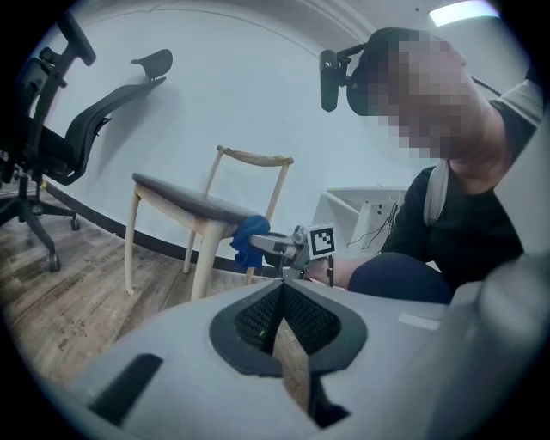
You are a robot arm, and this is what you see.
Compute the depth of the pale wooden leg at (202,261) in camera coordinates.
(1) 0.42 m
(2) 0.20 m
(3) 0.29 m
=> 2
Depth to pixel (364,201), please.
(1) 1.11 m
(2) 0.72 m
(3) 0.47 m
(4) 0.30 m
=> 2
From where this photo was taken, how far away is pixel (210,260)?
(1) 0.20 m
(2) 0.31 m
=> 1
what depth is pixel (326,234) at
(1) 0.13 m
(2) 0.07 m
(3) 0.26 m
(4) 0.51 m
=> 3
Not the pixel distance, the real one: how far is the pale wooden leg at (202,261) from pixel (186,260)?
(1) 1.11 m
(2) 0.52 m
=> 2
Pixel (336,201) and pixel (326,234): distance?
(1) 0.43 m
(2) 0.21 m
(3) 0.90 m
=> 3
